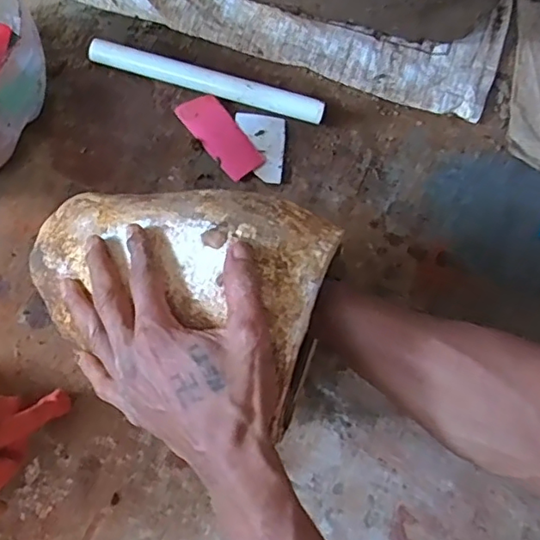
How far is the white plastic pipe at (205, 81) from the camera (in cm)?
63.0
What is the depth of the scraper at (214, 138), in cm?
61.5
